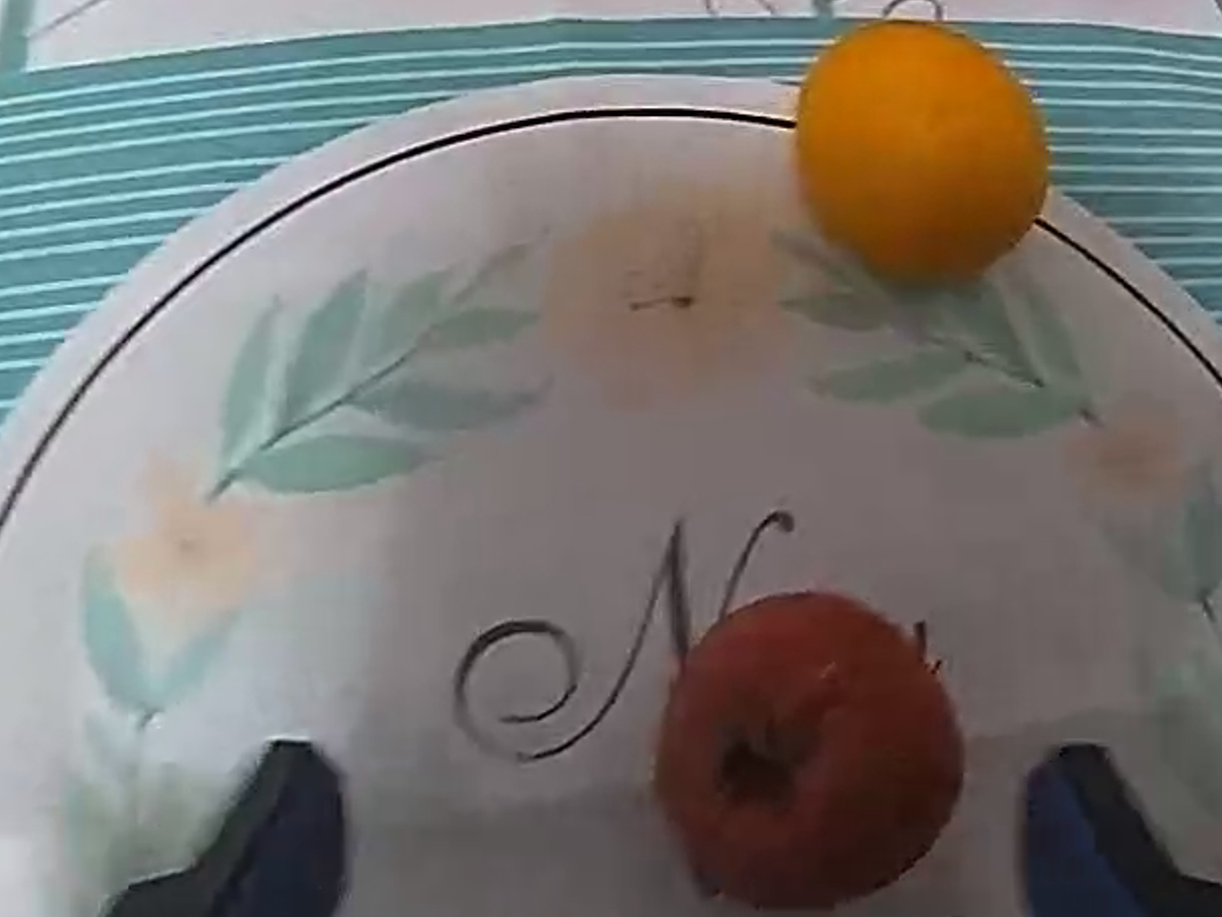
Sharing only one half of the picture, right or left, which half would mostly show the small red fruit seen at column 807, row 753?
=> right
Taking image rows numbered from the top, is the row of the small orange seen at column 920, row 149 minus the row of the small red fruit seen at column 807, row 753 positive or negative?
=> negative
